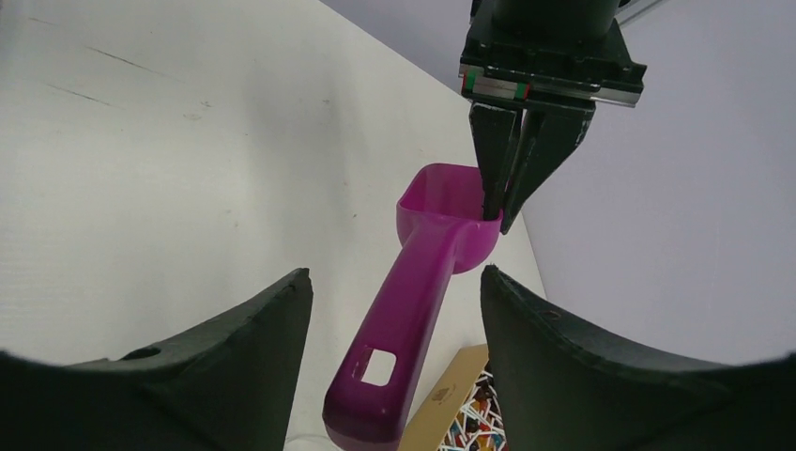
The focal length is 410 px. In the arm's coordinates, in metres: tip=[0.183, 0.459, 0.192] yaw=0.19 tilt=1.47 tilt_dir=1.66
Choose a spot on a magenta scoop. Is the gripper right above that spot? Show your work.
Magenta scoop: pixel (449, 240)
Going straight down, the gripper lands at: (389, 280)
Error right in the image ≈ 0.032 m
Error up in the image ≈ 0.028 m
Image right, in the arm's axes = (cos(yaw), sin(yaw)) = (cos(0.19), sin(0.19)) = (0.982, 0.189)
Image up, in the arm's axes = (-sin(yaw), cos(yaw)) = (-0.189, 0.982)
Move = error right × image right + error up × image up = 0.032 × (0.982, 0.189) + 0.028 × (-0.189, 0.982) = (0.026, 0.034) m
New position = tip + move = (0.183, 0.459) + (0.026, 0.034) = (0.209, 0.493) m
Distance to move = √(0.026² + 0.034²) = 0.043 m
Lined up (within 0.02 m)? 0.043 ≥ 0.02, so no
